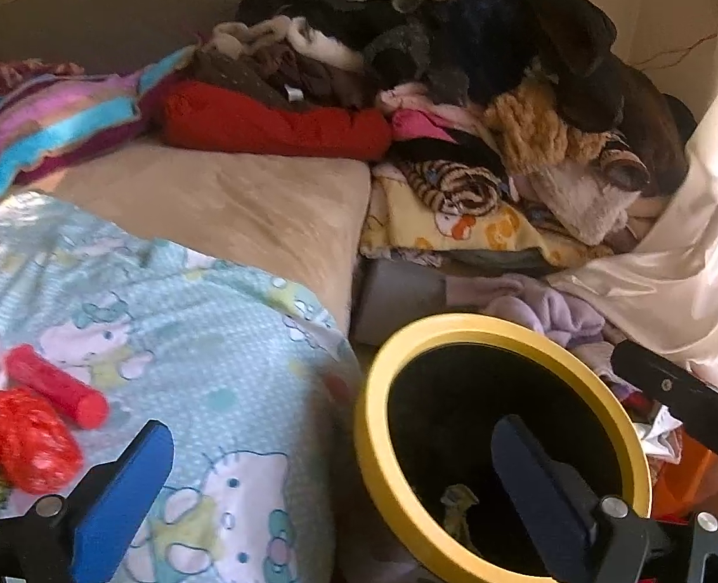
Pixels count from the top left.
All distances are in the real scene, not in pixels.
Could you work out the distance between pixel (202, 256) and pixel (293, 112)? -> About 52.8 cm
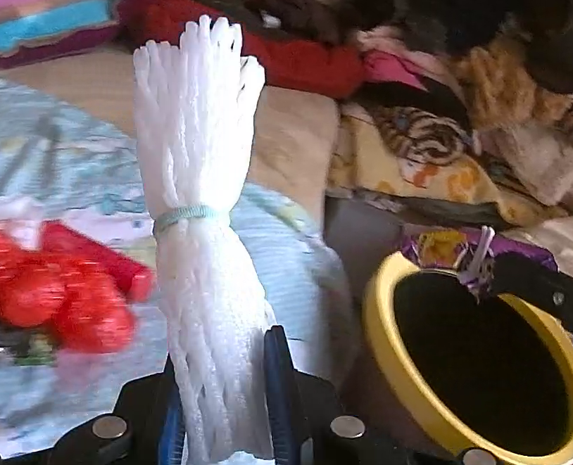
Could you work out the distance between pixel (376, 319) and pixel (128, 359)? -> About 18.8 cm
